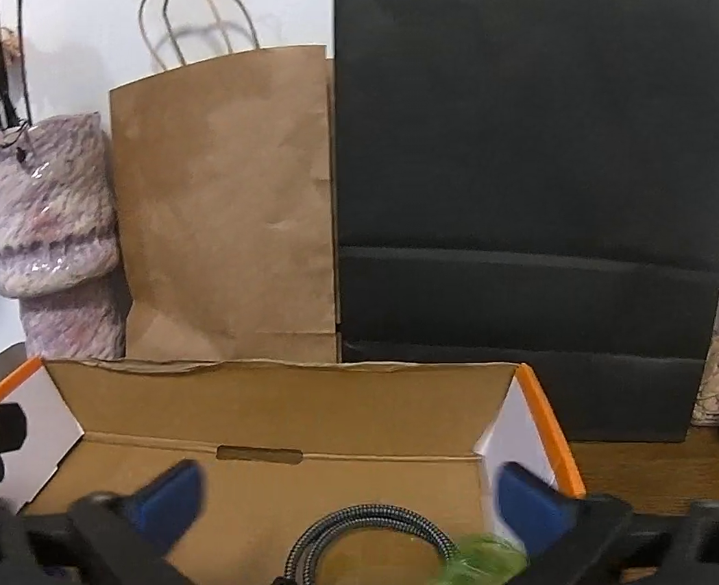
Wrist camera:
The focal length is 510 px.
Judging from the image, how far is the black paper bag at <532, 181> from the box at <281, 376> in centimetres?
18.9 cm
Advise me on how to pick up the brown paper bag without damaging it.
Lift it gently by its twisted handles so the paper doesn't crease or tear.
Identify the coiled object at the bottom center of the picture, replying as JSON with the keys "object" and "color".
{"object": "flexible ribbed hose or cable", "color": "dark gray"}
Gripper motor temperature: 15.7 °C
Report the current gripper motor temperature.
15.7 °C
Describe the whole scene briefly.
An open cardboard box with orange edges sits in front of the gripper, holding a coiled ribbed item and something green and translucent. Behind it stand a brown paper bag with handles and a large black bag-like object. On the left is a pale, textured item in shiny clear wrapping.
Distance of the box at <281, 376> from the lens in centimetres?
30.0 cm
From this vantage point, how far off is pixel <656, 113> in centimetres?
25.2 cm
